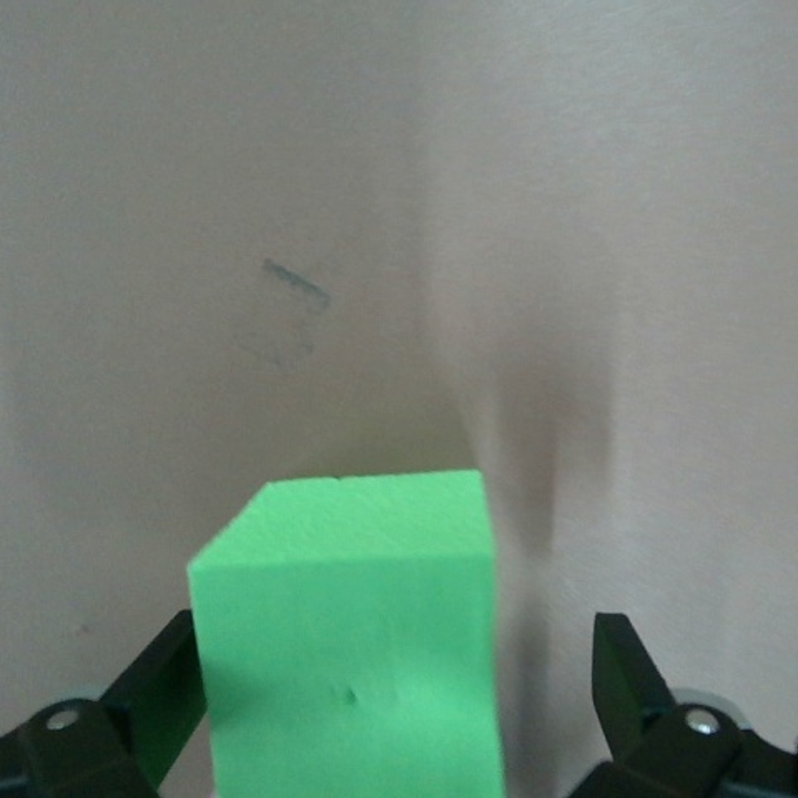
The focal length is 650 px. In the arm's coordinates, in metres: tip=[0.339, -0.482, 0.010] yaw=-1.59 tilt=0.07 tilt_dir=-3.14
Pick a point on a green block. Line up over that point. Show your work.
Green block: at (348, 639)
Going straight down, the gripper lands at: (403, 649)
Offset right in the image ≈ -0.007 m
Offset up in the image ≈ 0.024 m
Image right, in the arm's axes = (cos(yaw), sin(yaw)) = (cos(-1.59), sin(-1.59)) = (-0.019, -1.000)
Image up, in the arm's axes = (-sin(yaw), cos(yaw)) = (1.000, -0.019)
Move = offset right · image right + offset up · image up = -0.007 · (-0.019, -1.000) + 0.024 · (1.000, -0.019) = (0.024, 0.007) m
New position = tip + move = (0.339, -0.482) + (0.024, 0.007) = (0.363, -0.475) m
Distance to move = √(0.024² + 0.007²) = 0.025 m
Lined up before moving (within 0.02 m)? 0.025 ≥ 0.02, so no
